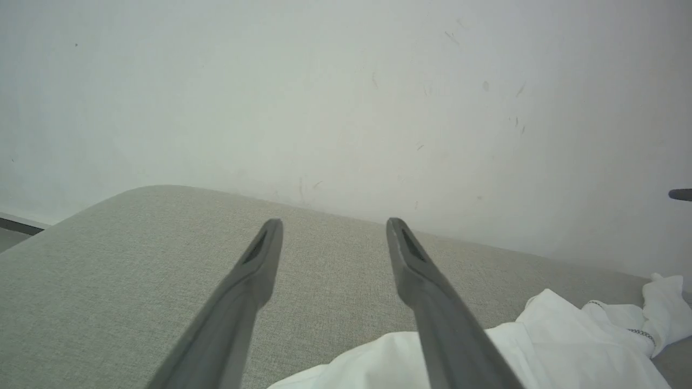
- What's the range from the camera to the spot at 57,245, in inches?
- 11.6 inches
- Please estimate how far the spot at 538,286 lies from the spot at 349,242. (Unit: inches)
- 9.6 inches
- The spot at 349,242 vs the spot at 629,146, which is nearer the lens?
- The spot at 349,242
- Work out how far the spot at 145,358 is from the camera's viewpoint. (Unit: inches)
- 7.7 inches
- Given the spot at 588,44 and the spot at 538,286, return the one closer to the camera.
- The spot at 538,286
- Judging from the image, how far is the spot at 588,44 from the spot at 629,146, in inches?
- 8.9 inches
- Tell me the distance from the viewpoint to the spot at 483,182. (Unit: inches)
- 21.6 inches
